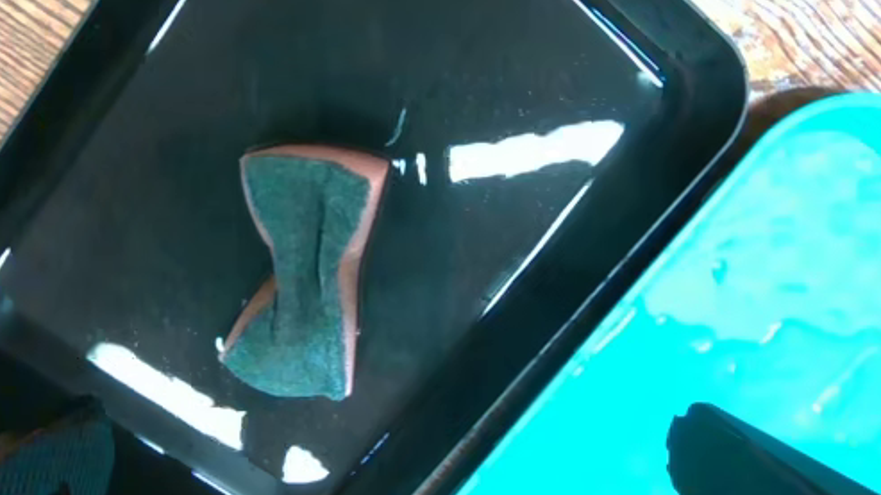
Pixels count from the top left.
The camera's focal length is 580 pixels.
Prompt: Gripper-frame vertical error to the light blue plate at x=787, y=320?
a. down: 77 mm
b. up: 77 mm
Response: a.

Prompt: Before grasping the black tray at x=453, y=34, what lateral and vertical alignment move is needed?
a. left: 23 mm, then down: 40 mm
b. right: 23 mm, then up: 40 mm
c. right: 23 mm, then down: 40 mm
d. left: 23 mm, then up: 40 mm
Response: b.

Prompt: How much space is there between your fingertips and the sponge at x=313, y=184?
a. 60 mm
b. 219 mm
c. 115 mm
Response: c.

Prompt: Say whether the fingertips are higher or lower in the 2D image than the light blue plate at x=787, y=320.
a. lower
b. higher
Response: a.

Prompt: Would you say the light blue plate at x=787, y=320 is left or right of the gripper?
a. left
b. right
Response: b.

